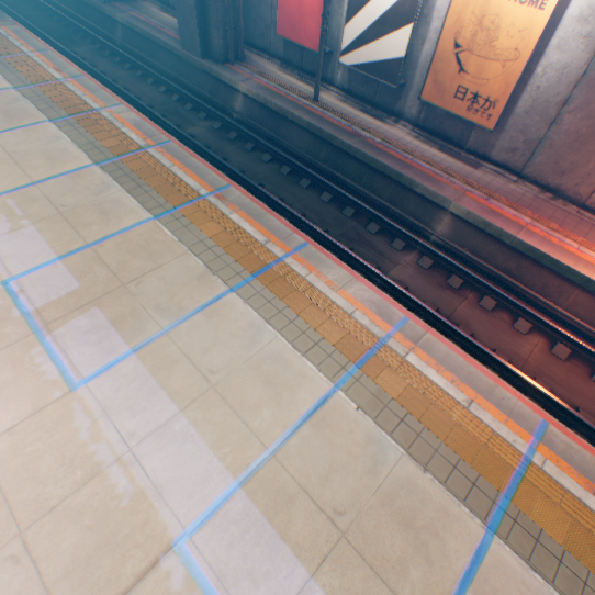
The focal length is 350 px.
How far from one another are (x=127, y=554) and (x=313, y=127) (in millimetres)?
12751

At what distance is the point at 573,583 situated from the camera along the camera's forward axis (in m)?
4.80

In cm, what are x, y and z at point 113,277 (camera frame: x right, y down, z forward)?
(-384, -44, 750)

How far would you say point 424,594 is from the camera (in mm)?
4614

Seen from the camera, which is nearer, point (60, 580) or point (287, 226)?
point (60, 580)

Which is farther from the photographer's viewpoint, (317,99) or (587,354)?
(317,99)

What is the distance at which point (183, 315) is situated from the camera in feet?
23.1

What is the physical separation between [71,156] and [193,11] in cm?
884

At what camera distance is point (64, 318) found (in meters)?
6.80

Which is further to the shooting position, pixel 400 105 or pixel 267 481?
pixel 400 105

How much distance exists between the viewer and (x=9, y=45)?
14.6 m

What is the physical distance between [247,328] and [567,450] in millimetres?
6049

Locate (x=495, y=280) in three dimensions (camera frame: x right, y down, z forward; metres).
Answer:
(5.89, -0.51, 10.19)

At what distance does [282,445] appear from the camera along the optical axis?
18.5ft

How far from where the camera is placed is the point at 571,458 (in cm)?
585

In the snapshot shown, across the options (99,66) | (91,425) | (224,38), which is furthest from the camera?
(99,66)

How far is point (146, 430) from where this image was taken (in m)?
5.65

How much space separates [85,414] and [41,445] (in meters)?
0.65

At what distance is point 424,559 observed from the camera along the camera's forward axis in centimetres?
484

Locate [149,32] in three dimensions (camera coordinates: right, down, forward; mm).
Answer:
(-7138, -12898, 17079)

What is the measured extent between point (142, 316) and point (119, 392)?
1.54 meters

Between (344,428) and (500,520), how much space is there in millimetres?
2610

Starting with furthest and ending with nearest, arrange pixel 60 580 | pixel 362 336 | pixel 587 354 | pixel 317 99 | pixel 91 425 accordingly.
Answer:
pixel 317 99, pixel 587 354, pixel 362 336, pixel 91 425, pixel 60 580
